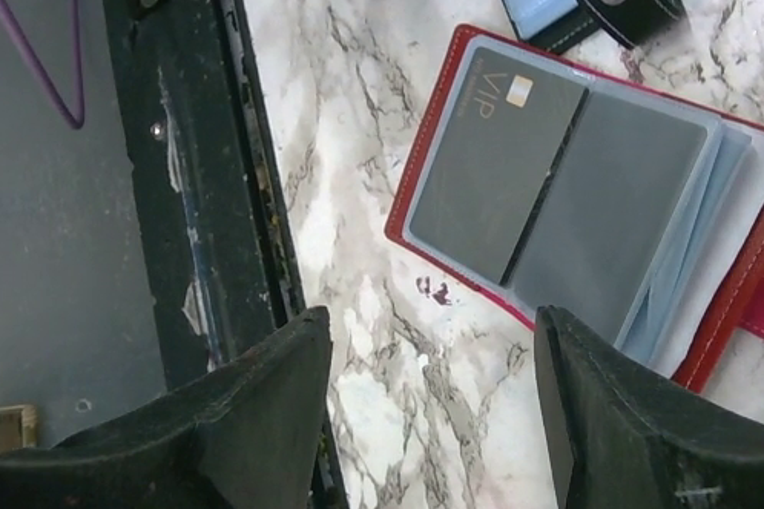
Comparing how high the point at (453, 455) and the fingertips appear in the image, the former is lower.
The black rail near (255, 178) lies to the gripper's left.
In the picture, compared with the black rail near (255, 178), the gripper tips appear lower.
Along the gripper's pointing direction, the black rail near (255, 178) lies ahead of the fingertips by 0.191 m.
